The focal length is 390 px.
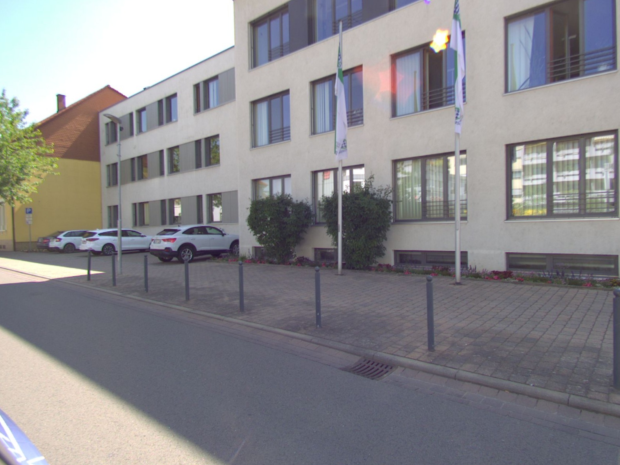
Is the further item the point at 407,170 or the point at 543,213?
the point at 407,170

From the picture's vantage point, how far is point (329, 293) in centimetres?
855

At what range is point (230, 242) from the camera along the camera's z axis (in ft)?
59.1

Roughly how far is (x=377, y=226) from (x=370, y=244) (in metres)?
0.60

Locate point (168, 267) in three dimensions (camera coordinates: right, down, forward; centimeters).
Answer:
(-565, 135, 1562)

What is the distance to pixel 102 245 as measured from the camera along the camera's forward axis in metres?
21.7

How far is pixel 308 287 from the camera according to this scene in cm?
943

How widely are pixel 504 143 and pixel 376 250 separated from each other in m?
4.48

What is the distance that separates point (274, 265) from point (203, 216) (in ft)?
35.3

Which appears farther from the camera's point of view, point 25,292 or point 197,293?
point 25,292

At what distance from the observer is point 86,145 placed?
31847 millimetres

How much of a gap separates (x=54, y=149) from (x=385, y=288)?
31067 mm

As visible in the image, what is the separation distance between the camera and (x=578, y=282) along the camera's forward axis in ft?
26.8

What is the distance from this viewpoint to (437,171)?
11.8 m

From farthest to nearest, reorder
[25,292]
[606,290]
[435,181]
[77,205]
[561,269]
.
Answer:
[77,205] → [435,181] → [25,292] → [561,269] → [606,290]

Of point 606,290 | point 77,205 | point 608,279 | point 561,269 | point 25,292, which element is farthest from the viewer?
point 77,205

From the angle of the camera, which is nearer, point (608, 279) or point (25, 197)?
point (608, 279)

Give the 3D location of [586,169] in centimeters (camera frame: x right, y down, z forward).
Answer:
(661, -146, 925)

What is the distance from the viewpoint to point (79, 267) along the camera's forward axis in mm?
16476

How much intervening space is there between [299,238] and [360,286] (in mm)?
4997

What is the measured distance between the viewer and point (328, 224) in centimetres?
1192

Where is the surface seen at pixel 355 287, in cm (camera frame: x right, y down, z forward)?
(108, 125, 919)

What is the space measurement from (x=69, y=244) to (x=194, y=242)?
13522 millimetres
